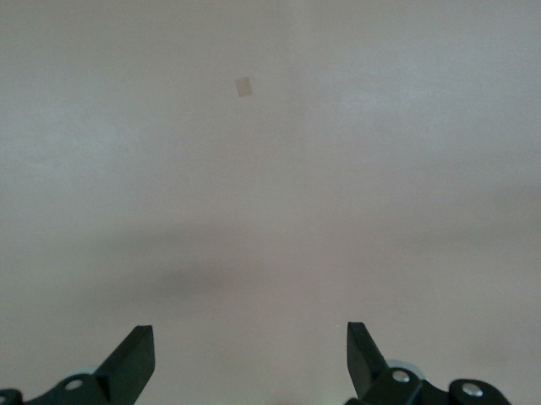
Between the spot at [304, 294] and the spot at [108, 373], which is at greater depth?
spot at [304, 294]
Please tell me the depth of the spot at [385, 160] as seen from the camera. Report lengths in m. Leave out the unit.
0.574
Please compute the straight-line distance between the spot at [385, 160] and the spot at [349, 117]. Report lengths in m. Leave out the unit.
0.099
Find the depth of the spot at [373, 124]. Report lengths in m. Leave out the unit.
0.564
